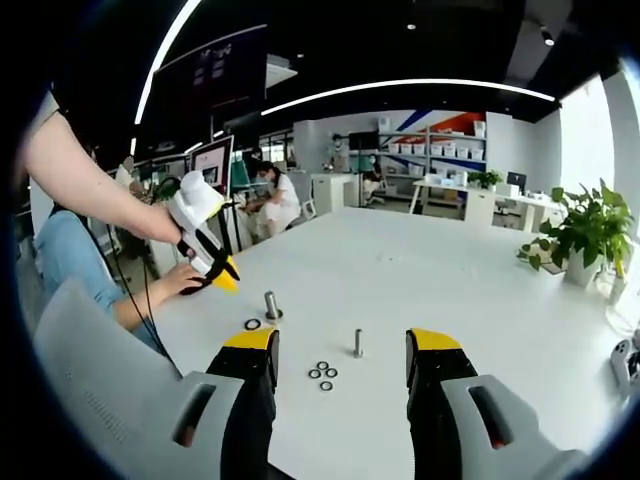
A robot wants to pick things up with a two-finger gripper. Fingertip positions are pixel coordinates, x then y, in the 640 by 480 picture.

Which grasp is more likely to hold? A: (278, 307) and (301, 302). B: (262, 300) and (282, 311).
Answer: B

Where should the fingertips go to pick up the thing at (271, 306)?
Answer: [[258, 306], [285, 305]]

